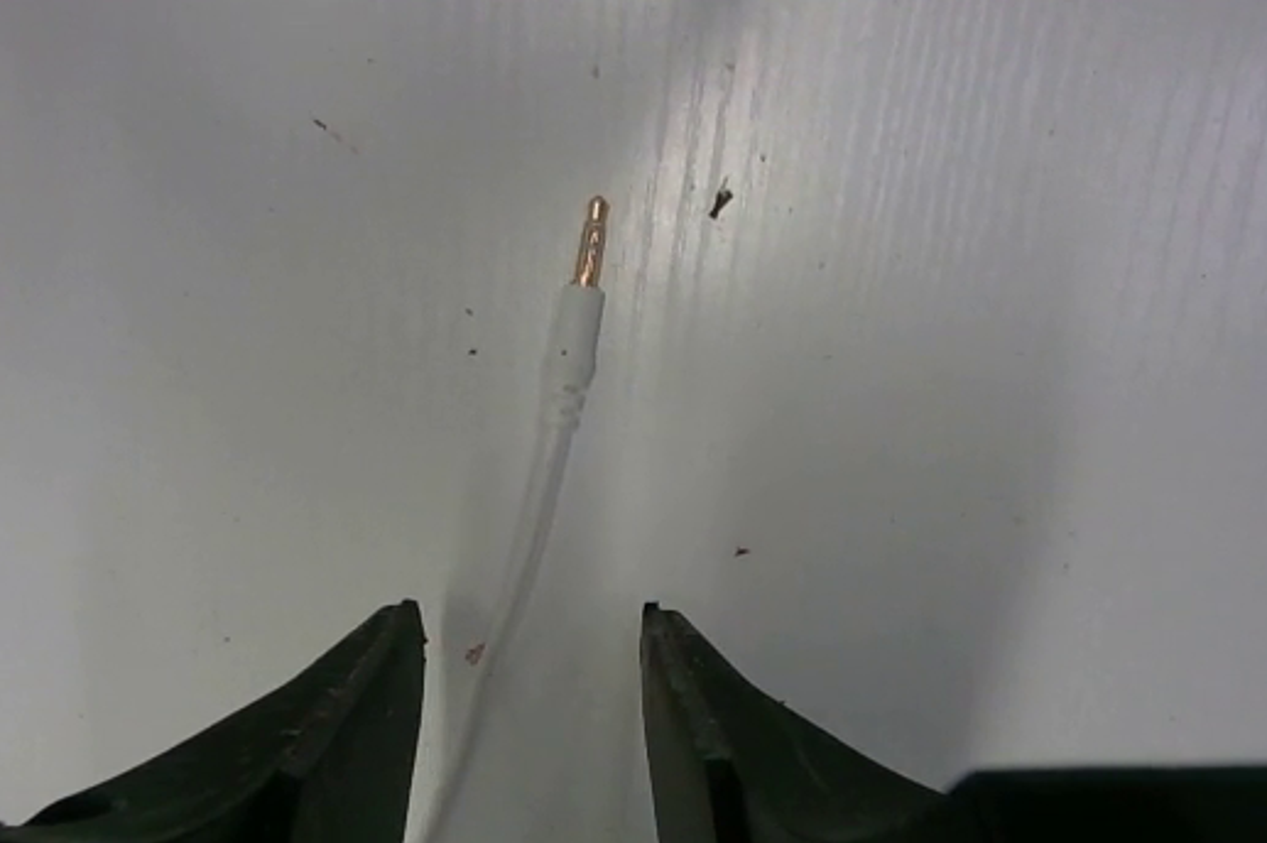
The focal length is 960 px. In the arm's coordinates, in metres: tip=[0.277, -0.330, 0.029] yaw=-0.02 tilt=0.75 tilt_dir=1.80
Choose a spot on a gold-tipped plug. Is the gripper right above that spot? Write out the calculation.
Gold-tipped plug: pixel (594, 236)
Going straight down, the gripper lands at: (561, 600)
Gap right in the picture ≈ 0.007 m
Gap up in the picture ≈ 0.061 m
Picture right, in the arm's axes = (cos(yaw), sin(yaw)) = (cos(-0.02), sin(-0.02)) = (1.000, -0.020)
Picture up, in the arm's axes = (-sin(yaw), cos(yaw)) = (0.020, 1.000)
Move = gap right × picture right + gap up × picture up = 0.007 × (1.000, -0.020) + 0.061 × (0.020, 1.000) = (0.008, 0.061) m
Goal = tip + move = (0.277, -0.330) + (0.008, 0.061) = (0.285, -0.269) m
Length of the move = √(0.008² + 0.061²) = 0.062 m
Lined up (within 0.02 m)? 0.062 ≥ 0.02, so no
